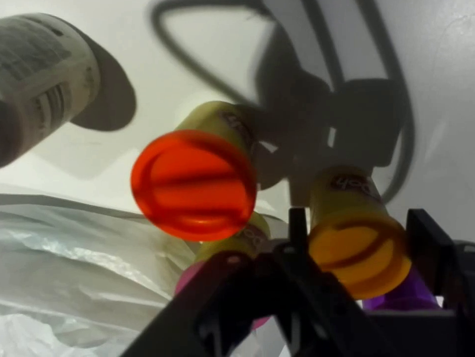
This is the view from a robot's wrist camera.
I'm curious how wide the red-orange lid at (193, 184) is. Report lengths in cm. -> Roughly 5.0 centimeters.
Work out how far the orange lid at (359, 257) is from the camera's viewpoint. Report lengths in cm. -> Roughly 16.3 centimeters.
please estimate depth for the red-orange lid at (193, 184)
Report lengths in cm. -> Roughly 15.0 centimeters.
